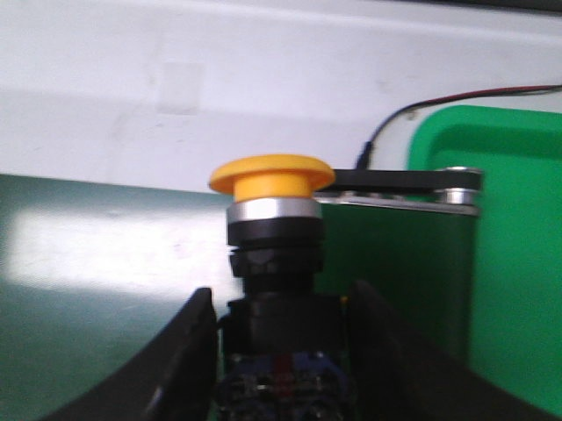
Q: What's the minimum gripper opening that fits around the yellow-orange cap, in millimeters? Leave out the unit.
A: 11
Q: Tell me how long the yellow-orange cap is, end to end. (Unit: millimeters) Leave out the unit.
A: 35
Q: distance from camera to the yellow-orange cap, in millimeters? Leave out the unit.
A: 115
